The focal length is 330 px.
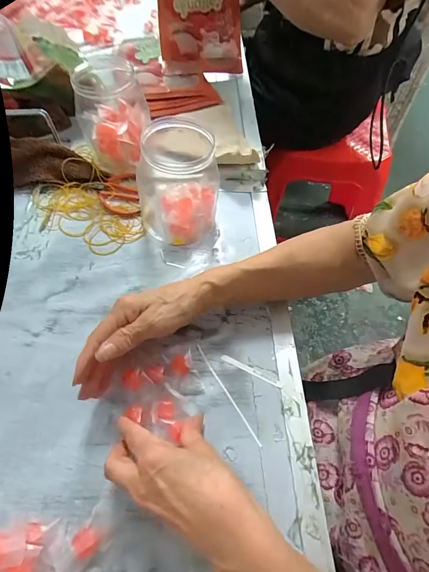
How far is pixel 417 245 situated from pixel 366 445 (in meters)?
0.197

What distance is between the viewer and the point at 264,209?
1.639 ft

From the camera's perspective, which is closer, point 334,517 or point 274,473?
point 274,473

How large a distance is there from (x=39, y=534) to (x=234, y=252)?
35.7 centimetres

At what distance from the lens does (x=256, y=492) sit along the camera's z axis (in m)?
0.314

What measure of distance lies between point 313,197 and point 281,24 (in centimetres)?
78.6

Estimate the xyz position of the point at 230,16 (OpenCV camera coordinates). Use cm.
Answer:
(3.1, -50.3, 62.1)

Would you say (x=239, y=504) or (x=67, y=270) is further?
(x=67, y=270)

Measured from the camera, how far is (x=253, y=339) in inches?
15.26

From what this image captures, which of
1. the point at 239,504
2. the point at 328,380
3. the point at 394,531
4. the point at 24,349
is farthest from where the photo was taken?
the point at 328,380

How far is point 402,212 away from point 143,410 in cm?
30.4

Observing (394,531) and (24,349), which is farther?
(24,349)

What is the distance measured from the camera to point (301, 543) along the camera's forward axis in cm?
29.1

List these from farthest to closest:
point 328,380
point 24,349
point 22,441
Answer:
point 328,380
point 24,349
point 22,441

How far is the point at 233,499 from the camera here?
0.232 m

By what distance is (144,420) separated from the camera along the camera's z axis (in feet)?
1.064

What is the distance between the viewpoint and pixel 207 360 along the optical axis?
1.224ft

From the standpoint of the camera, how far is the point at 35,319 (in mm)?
398

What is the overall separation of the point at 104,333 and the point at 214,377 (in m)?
0.128

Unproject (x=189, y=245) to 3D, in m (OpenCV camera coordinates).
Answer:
(-0.034, -0.054, 0.450)

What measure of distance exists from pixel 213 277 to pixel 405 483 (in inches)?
9.78

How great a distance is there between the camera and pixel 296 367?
372 mm

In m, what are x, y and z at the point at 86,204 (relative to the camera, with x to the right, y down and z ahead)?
(-0.184, -0.118, 0.478)
